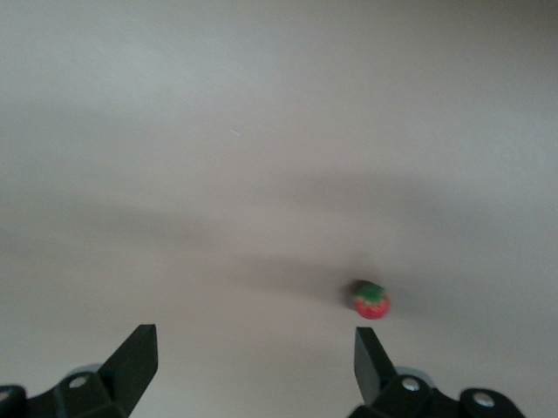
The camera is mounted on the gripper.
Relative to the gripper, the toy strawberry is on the right.
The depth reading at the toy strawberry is 0.304 m.
